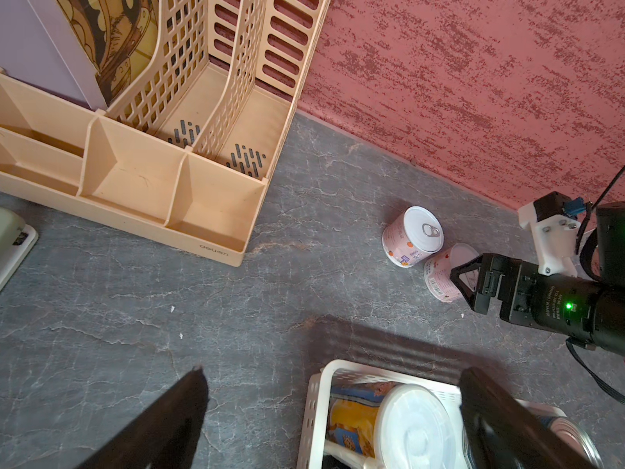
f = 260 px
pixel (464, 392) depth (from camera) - 8.9 centimetres
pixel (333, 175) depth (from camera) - 46.2 centimetres
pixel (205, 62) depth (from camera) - 45.5 centimetres
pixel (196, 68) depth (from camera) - 43.1 centimetres
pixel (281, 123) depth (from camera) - 46.7 centimetres
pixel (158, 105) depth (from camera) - 35.9 centimetres
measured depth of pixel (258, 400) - 28.9 centimetres
